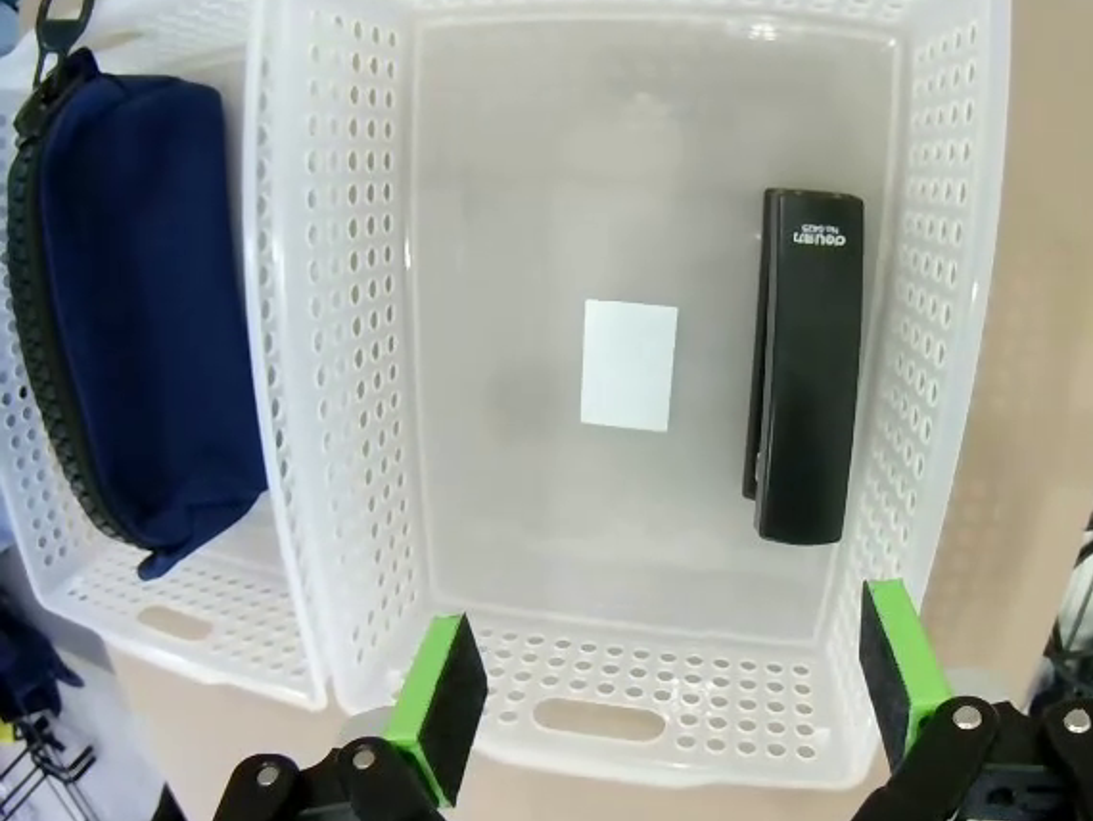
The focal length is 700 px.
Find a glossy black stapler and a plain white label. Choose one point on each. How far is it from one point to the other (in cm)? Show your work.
Glossy black stapler: at (806, 361), depth ≈ 21.6 cm
Plain white label: at (629, 365), depth ≈ 27.1 cm
Gap across the image ≈ 5.5 cm
Depth gap = 27.1 - 21.6 = 5.5 cm
Distance = √(gap across the image² + depth gap²) = √(5.5² + 5.5²) = 7.8 cm
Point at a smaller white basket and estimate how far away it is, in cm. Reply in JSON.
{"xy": [213, 610], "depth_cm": 30.6}
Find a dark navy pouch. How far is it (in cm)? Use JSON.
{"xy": [144, 315], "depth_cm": 23.3}
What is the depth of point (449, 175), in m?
0.26
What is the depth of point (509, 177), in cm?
25.3
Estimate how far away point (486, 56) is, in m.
0.24
